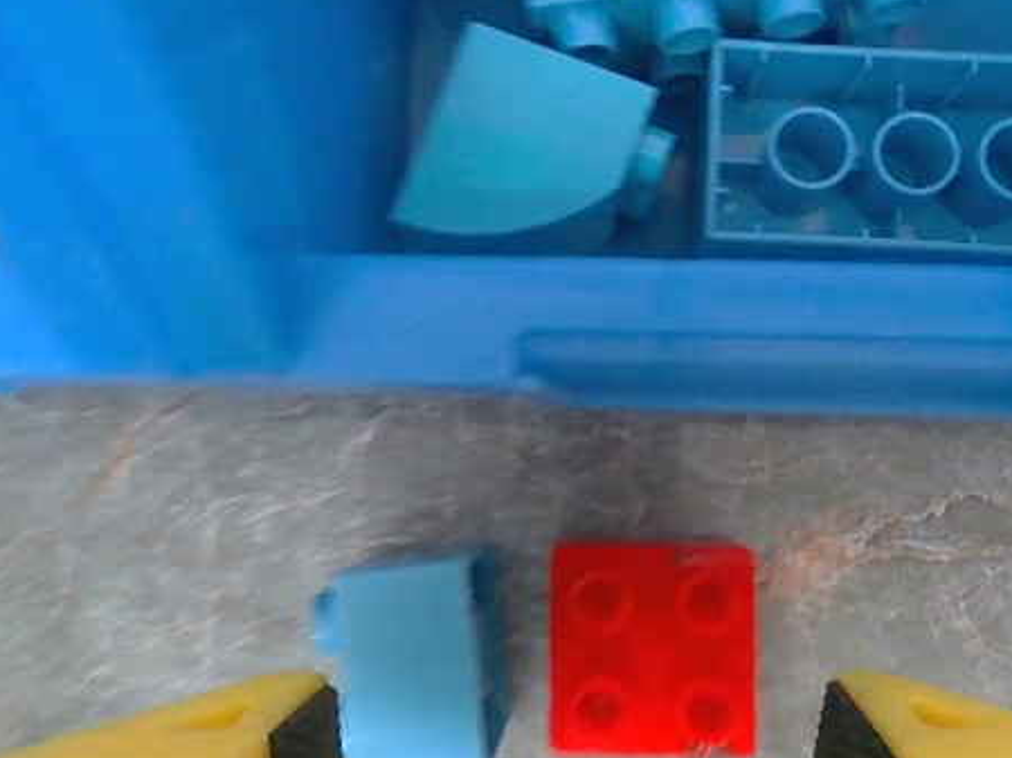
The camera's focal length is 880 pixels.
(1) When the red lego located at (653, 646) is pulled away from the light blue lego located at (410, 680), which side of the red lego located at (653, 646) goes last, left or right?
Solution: left
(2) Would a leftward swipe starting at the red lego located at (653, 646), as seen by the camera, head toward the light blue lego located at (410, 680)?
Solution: yes
